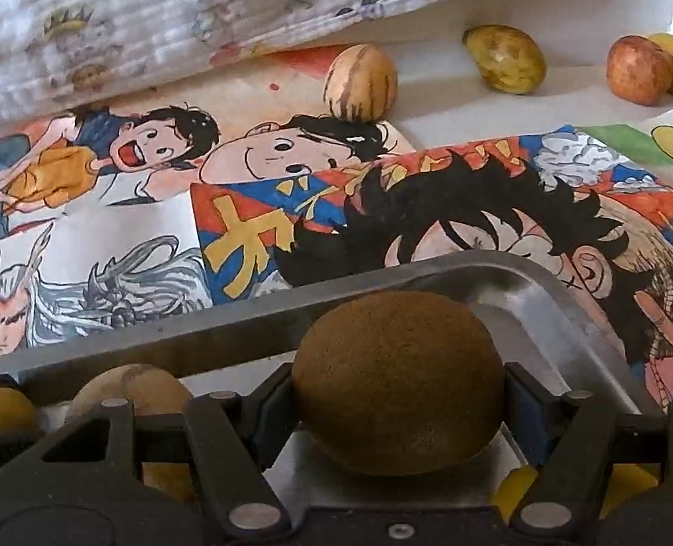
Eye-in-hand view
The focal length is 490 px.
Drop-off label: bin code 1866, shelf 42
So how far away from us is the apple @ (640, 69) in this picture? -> 0.338m
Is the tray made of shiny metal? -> Yes, the tray looks like shiny metal.
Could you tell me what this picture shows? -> A black gripper holds a brown, kiwi-like fruit over a metal tray, with cartoon prints and more fruit on the surface behind it.
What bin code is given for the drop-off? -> Bin code 1866
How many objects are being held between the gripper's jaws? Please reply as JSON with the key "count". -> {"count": 1}
